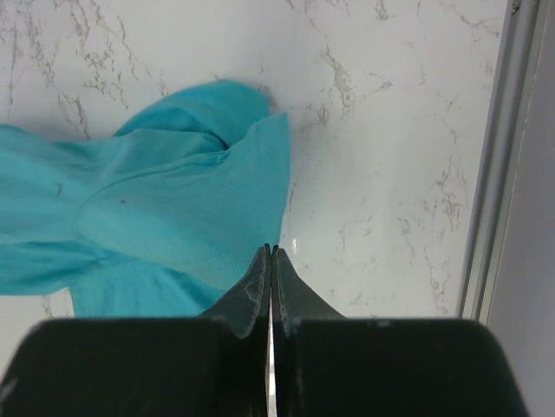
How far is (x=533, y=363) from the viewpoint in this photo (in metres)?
0.342

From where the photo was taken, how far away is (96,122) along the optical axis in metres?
0.365

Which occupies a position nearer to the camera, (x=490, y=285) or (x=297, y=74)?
(x=297, y=74)

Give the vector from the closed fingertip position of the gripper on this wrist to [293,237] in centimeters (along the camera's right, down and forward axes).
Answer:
(2.1, 1.0, 22.1)

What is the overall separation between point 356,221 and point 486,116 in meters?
0.179

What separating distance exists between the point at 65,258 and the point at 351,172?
0.325 metres

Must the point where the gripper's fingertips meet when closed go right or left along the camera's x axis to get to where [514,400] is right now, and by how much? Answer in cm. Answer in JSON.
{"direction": "right", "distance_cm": 2.3}

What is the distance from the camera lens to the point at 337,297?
374 millimetres

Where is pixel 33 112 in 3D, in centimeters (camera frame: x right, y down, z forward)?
(-26.4, -10.5, 36.5)

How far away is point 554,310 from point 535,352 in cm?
4.9

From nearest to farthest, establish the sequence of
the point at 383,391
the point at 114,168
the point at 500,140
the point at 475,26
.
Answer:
the point at 383,391, the point at 114,168, the point at 475,26, the point at 500,140

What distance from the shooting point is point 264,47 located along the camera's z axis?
358mm

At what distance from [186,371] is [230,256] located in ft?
0.858

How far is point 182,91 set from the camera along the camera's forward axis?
355 mm

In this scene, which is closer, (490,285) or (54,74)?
(54,74)

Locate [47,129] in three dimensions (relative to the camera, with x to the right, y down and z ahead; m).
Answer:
(-0.250, -0.088, 0.366)

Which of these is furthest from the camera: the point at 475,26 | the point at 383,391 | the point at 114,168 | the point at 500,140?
the point at 500,140

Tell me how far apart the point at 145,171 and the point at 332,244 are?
206 millimetres

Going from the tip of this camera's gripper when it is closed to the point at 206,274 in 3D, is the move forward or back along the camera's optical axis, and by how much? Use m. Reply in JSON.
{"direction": "forward", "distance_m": 0.144}

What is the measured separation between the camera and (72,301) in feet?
1.231

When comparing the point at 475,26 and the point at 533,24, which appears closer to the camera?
the point at 475,26

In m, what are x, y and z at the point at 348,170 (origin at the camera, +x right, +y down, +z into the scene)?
(0.078, -0.041, 0.365)

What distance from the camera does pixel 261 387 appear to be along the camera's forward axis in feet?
0.202

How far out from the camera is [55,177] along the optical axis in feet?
0.971

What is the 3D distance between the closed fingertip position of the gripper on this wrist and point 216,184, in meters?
0.188

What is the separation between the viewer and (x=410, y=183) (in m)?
0.365

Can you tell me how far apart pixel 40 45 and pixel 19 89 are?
0.171ft
